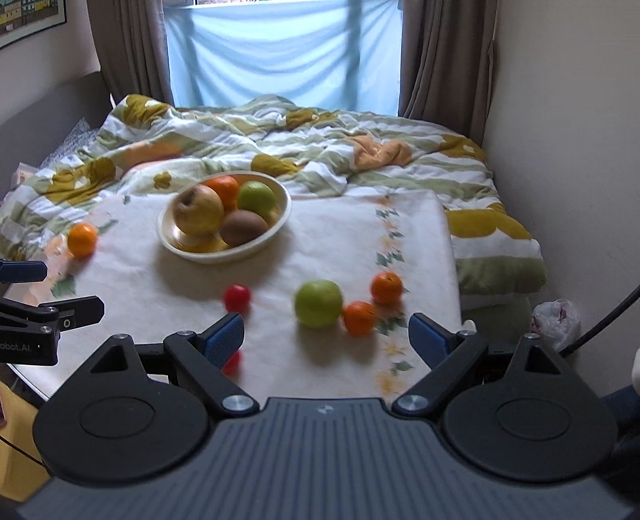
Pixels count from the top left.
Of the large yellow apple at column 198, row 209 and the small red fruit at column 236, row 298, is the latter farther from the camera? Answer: Nope
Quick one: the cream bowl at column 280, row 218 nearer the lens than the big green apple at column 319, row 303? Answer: Nope
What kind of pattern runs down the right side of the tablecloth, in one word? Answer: Floral
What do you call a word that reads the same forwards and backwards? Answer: A palindrome
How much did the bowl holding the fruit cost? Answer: Can't tell from the photo
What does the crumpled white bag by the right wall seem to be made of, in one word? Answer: Plastic
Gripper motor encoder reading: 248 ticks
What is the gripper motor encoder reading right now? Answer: The gripper motor encoder reads 248 ticks.
